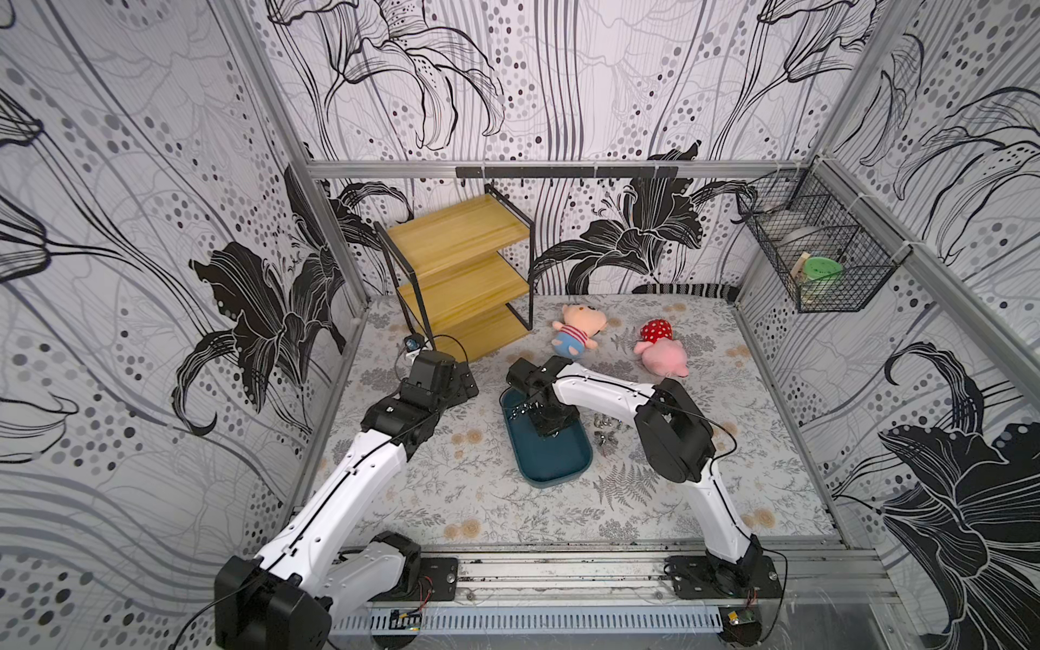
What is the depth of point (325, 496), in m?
0.453
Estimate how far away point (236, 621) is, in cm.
41.0
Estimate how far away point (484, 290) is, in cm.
102.7
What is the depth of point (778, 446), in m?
0.921
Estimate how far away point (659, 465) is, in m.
0.578
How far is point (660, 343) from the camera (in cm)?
104.2
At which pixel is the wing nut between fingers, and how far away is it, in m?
(605, 437), 0.928 m
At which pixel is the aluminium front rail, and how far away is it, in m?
(591, 577), 0.763 m
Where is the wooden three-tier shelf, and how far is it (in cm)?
(464, 273), 106.5 cm
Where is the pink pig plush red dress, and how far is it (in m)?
(667, 356), 1.003 m
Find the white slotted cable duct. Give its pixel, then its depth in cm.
(371, 619), 71.9 cm
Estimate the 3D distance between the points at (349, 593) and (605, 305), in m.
0.948
